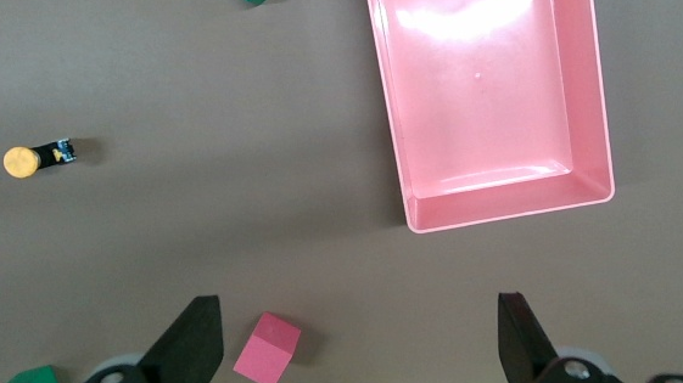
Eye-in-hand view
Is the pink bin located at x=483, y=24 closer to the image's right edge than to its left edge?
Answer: yes
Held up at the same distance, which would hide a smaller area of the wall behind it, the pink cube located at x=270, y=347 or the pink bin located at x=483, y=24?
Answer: the pink cube
